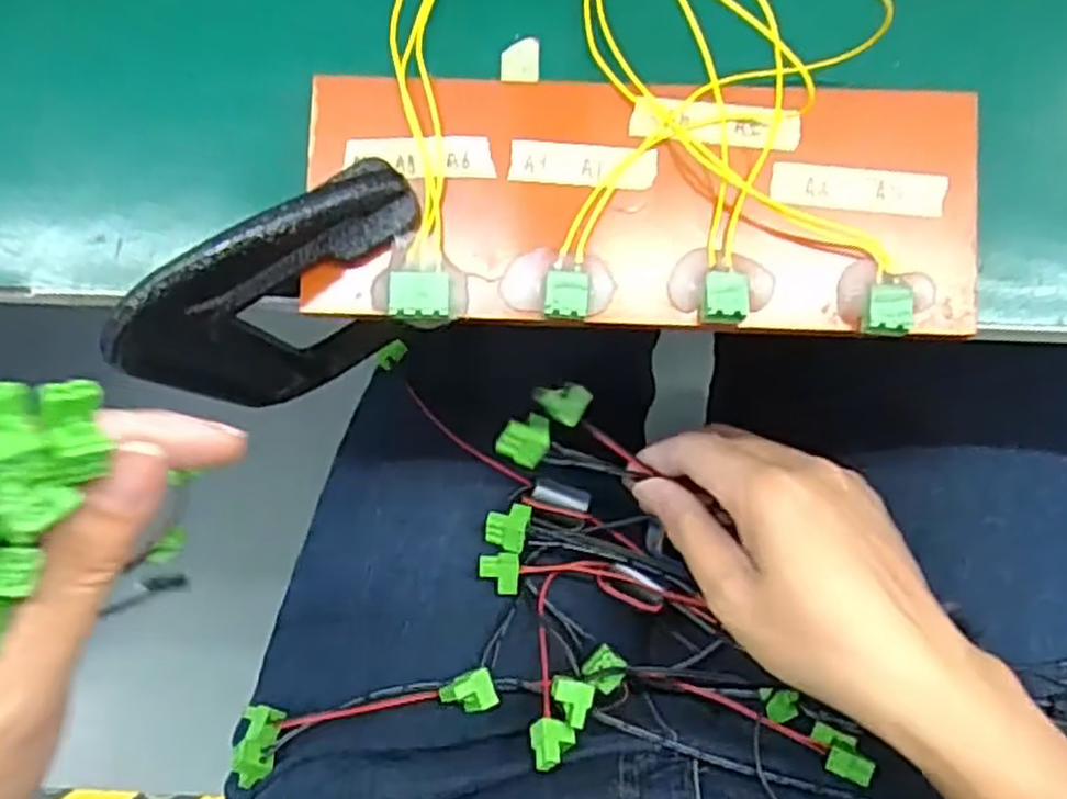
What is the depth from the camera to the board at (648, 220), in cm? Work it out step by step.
Edge pixels: (308, 182), (979, 204)
True size across the line of sight ≈ 19.5 cm
Size in pixels = √((979 − 308)² + (204 − 182)²) = 671 px
Focal length ≈ 840 px
Distance from the camera = focal length × true size ÷ size in pixels = 840 × 19.5 ÷ 671 = 24.4 cm
